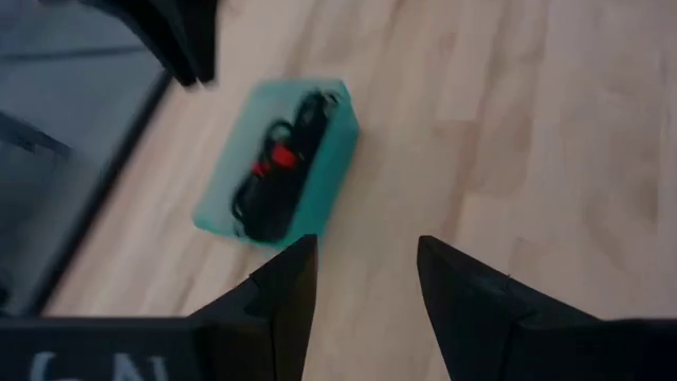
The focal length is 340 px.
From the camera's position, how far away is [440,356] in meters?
0.295

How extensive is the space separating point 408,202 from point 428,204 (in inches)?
0.82

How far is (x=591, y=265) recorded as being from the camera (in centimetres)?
28.1

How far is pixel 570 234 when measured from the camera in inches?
11.59

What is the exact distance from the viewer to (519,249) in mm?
305

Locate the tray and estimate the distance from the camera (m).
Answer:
[330,174], 0.373 m

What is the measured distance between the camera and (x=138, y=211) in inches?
20.00

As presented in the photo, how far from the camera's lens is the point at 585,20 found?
36.0 centimetres

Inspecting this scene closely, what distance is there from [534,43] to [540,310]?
40.2 centimetres

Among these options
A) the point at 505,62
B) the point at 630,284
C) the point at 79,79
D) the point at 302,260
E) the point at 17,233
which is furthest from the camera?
the point at 79,79

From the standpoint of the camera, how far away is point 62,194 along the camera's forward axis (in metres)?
2.275

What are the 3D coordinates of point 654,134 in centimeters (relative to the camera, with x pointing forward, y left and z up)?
(29.4, -27.2, 5.1)

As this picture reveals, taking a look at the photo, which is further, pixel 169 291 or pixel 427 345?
pixel 169 291

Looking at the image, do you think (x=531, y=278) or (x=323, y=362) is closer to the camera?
(x=531, y=278)

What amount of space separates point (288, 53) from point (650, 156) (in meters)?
0.457

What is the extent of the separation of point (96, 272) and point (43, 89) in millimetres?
3657

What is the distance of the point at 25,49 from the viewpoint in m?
3.639

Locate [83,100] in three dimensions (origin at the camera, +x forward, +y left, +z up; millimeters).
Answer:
(2737, 2081, 760)
